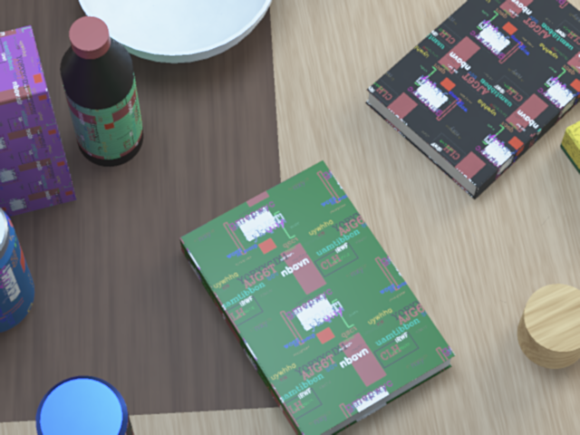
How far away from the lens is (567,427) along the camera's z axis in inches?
50.83

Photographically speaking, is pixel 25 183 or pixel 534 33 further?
pixel 534 33

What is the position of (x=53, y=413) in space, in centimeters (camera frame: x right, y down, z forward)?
(-16.9, 14.0, 116.6)

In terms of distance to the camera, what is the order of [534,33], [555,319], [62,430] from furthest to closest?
[534,33] > [555,319] > [62,430]

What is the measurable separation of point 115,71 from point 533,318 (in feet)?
1.243

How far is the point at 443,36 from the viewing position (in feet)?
4.611

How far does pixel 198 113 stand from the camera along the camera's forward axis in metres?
1.401

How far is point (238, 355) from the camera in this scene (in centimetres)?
131.3

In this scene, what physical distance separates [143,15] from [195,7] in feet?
0.151

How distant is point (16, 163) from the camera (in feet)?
4.195

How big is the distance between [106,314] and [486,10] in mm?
421

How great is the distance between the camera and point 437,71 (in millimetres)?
1392

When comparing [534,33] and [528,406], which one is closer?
[528,406]

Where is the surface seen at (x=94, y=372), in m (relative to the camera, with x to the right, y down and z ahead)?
(-0.156, 0.124, 1.306)

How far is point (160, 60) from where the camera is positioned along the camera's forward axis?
4.495 ft

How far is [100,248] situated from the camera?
1.349m

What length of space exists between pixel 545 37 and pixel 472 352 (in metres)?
0.287
